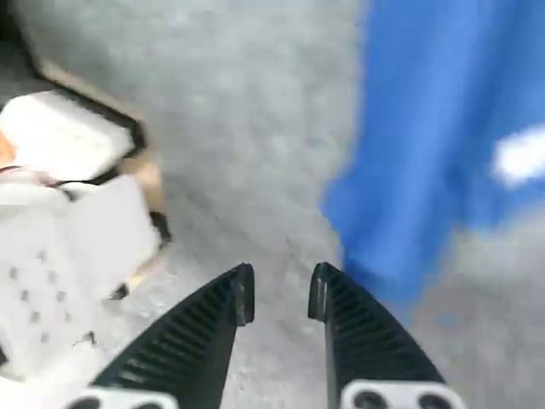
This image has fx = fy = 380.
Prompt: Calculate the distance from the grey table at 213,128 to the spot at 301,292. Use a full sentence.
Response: Measured in 3D, the distance from the grey table at 213,128 to the spot at 301,292 is 0.097m.

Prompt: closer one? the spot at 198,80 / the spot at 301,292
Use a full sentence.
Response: Between the spot at 301,292 and the spot at 198,80, the nearer to the camera turns out to be the spot at 198,80.

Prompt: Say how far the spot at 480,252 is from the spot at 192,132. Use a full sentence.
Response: The estimated distance from the spot at 192,132 to the spot at 480,252 is 0.140m.

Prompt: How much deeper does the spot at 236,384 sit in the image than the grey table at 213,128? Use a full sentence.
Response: The range offset of the spot at 236,384 beyond the grey table at 213,128 is 0.081m.

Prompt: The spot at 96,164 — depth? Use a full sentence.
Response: Seen from the camera, the spot at 96,164 lies at a depth of 0.182m.

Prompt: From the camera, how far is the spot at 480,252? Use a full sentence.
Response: The picture puts the spot at 480,252 at a depth of 0.164m.

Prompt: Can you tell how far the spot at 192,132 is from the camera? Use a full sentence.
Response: The picture puts the spot at 192,132 at a depth of 0.183m.

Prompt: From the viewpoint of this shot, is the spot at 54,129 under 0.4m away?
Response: yep

